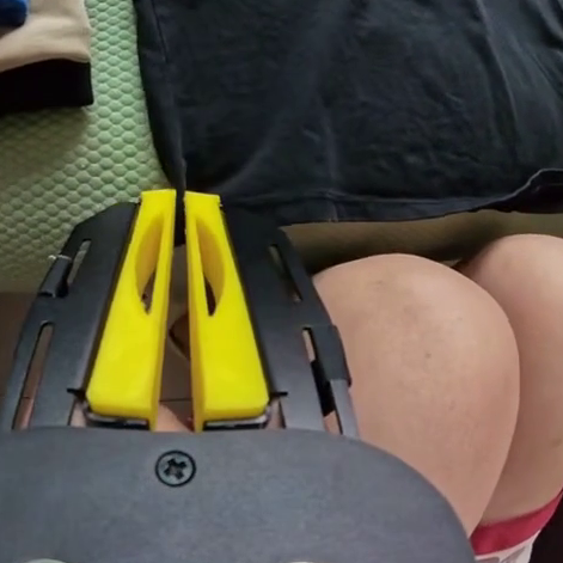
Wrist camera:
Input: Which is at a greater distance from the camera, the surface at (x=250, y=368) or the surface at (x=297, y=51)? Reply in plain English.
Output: Measured from the camera, the farther of the surface at (x=250, y=368) and the surface at (x=297, y=51) is the surface at (x=297, y=51).
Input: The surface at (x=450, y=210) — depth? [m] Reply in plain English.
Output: Along the camera's viewing axis, the surface at (x=450, y=210) is 0.23 m out.
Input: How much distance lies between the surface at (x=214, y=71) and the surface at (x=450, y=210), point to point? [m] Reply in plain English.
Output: The segment joining the surface at (x=214, y=71) and the surface at (x=450, y=210) has a length of 0.19 m.
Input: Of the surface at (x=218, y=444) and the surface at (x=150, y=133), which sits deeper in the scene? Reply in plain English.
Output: Ranking the surface at (x=218, y=444) and the surface at (x=150, y=133) by depth, the farther comes out as the surface at (x=150, y=133).
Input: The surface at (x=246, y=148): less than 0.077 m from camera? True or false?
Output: False.
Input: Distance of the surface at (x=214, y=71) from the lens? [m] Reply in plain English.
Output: The distance from the camera to the surface at (x=214, y=71) is 0.17 m.
